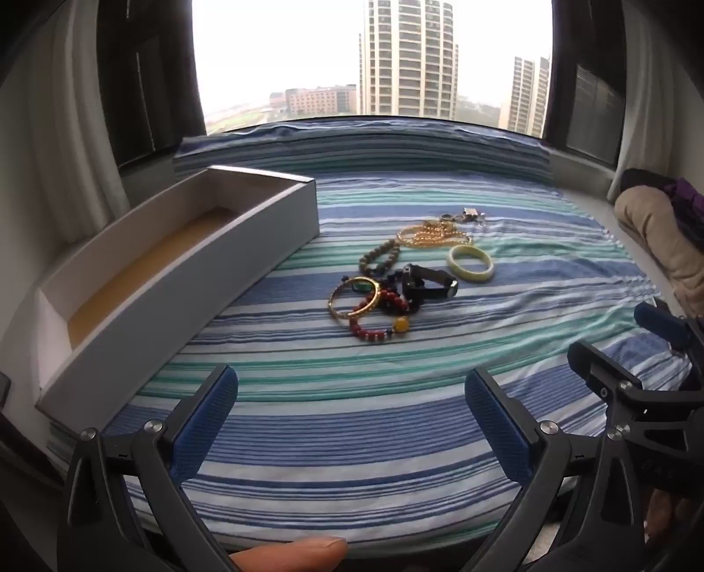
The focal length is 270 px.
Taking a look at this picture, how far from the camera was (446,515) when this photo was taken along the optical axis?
6.12 inches

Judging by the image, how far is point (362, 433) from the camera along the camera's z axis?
0.718ft

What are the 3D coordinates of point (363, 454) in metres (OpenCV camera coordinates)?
(0.011, 0.141, 0.204)

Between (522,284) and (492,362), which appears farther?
(522,284)

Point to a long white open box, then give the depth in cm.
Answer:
[167,281], 23.9 cm

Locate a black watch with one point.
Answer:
[429,285]

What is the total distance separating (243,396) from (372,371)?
0.133 meters

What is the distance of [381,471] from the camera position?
0.191 metres

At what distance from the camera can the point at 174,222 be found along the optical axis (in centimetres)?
47.6

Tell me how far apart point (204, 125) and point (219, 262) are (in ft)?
2.275

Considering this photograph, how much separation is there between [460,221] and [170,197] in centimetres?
57.7

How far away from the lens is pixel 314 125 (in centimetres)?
63.4

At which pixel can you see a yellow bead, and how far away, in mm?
(401,324), 296 mm

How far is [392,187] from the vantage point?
1.926 ft

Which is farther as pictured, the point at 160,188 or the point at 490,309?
the point at 160,188

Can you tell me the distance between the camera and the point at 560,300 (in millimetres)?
319

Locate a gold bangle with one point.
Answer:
[353,296]

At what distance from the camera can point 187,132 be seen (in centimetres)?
63.9

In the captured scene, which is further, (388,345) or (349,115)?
(349,115)

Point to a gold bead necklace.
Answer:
(433,234)

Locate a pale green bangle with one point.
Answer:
[470, 262]

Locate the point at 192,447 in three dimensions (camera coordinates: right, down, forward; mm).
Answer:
(-51, 50, 66)

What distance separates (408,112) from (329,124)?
0.288 m
